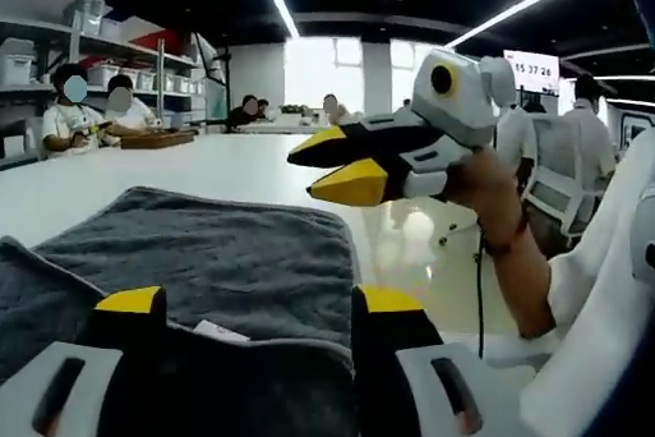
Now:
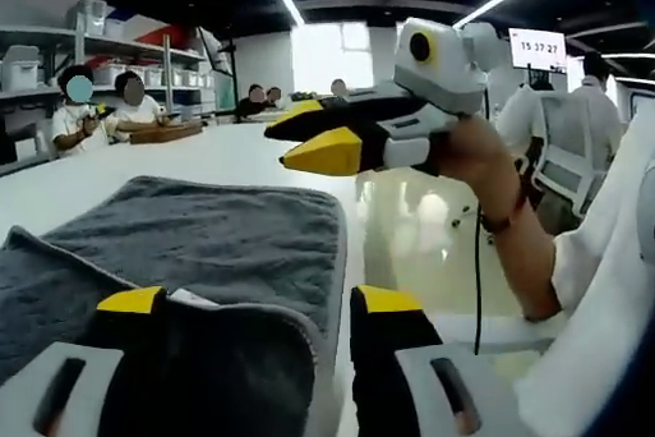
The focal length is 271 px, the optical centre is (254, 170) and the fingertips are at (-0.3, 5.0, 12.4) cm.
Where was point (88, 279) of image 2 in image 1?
[89, 303]
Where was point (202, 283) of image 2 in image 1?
[221, 311]
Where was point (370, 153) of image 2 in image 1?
[392, 185]
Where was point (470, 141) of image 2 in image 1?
[480, 171]
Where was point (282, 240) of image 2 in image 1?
[297, 265]
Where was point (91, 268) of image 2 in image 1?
[91, 290]
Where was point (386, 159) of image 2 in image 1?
[406, 190]
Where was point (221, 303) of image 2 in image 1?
[251, 337]
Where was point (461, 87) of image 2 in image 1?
[478, 121]
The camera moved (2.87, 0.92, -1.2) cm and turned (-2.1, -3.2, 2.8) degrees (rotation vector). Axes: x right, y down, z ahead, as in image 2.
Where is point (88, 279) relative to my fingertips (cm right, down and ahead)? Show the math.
Match in image 1: (89, 303)
Lens distortion: too large to triangulate
Depth by eye ≈ 17.3 cm
Right of the camera ≈ -13.2 cm
Down from the camera ≈ 8.6 cm
Offset = (right, down, depth) - fingertips = (-13.2, 8.6, 17.3) - (-0.3, 5.0, 12.4) = (-12.9, 3.6, 4.9) cm
Would the fingertips close on that exact spot? no
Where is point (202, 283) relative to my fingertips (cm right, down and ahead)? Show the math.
Match in image 1: (221, 311)
Lens distortion: noticeable, but triangulation still works here
With the camera's turn undone = (221, 311) rotated by (2.1, 3.2, -2.8) degrees = (243, 299)
Parallax in x = 243 - 202 = 41 px
Pixels from centre = 243 - 254 = -11 px
Depth = (focal length × move right - pixels from centre × move ahead) / parallax = (271 × 2.87 - (-11) × (-1.2)) / 41 = (777.77 - 13.2) / 41 = 764.57 / 41 = 18.6 cm
Right of the camera ≈ -3.9 cm
Down from the camera ≈ 8.3 cm
Offset = (right, down, depth) - fingertips = (-3.9, 8.3, 18.6) - (-0.3, 5.0, 12.4) = (-3.6, 3.3, 6.2) cm
Would the fingertips close on that exact spot? no
